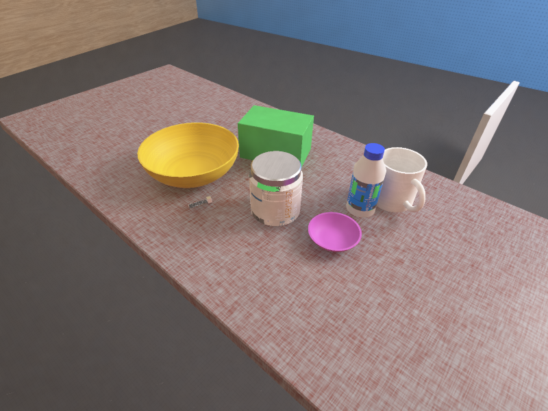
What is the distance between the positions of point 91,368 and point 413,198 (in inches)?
46.46

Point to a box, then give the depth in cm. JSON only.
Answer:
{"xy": [275, 133], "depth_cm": 66.1}

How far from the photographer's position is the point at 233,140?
68.4 cm

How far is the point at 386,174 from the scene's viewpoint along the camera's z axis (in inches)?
22.48

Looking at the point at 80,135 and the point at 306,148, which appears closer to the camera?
the point at 306,148

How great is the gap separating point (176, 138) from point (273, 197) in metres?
0.308

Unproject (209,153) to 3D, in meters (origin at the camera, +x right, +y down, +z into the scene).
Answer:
(-0.137, -0.109, 0.723)

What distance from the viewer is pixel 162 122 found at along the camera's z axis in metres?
0.842

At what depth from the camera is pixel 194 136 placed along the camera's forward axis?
729mm

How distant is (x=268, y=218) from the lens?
0.563m

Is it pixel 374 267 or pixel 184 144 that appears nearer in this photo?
pixel 374 267

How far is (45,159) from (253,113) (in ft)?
1.468

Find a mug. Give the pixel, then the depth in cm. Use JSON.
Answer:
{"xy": [401, 183], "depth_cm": 56.6}

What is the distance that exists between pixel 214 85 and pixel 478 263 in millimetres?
815

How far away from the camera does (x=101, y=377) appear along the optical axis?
1147mm

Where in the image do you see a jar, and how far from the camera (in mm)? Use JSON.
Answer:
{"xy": [275, 188], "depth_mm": 522}

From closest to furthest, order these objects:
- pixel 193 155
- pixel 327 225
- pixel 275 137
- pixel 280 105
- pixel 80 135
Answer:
pixel 327 225 → pixel 275 137 → pixel 193 155 → pixel 80 135 → pixel 280 105

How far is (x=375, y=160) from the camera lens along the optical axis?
0.531 meters

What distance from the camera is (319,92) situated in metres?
2.826

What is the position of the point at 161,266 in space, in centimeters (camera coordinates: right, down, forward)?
(-17.0, 9.2, 51.5)

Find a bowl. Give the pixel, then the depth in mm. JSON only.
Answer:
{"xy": [334, 231], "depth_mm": 566}
